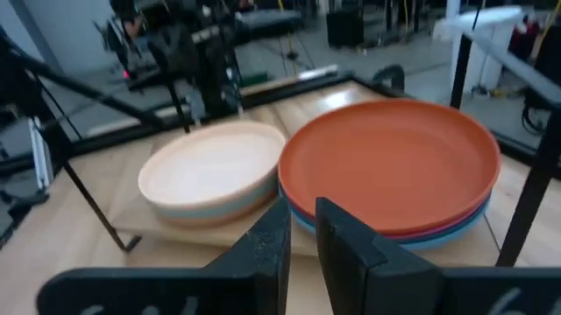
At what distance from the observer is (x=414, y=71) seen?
2.78 meters

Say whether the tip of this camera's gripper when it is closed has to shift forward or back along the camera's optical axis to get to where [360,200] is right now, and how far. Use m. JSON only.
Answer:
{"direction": "forward", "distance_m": 0.164}

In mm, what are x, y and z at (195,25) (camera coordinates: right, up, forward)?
(-148, 237, 504)

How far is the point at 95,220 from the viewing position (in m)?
0.43

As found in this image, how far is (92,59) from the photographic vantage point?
14.331 feet

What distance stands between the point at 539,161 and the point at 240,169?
27.8 cm

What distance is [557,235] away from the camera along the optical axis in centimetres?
29.3

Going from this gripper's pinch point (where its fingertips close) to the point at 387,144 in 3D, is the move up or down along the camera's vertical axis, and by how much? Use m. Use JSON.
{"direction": "up", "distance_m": 0.035}

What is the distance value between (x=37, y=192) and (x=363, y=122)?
0.59 m

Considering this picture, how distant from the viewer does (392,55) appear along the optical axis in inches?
129.98

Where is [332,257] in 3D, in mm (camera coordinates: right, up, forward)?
(16, -28, 82)

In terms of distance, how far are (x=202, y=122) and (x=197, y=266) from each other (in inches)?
16.15

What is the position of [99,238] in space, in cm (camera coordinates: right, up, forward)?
(-25.0, -11.1, 39.6)

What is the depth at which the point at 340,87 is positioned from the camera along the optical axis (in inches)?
28.66

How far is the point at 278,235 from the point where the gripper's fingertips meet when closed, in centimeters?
3.7

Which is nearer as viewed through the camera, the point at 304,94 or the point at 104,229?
the point at 104,229

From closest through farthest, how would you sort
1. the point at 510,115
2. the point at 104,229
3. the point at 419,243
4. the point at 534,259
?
the point at 419,243 < the point at 534,259 < the point at 104,229 < the point at 510,115

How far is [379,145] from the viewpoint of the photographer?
1.110 feet

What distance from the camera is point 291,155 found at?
326mm

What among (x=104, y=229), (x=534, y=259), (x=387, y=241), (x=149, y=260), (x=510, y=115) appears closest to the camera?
(x=387, y=241)

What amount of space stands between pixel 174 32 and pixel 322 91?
383 millimetres

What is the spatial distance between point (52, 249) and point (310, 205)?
374 millimetres

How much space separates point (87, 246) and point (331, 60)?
11.323 ft

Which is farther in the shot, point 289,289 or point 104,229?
point 104,229

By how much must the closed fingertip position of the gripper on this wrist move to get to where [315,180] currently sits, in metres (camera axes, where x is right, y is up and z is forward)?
(0.028, -0.004, 0.194)

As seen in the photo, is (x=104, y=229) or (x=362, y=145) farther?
(x=104, y=229)

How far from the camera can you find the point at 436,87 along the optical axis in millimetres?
2405
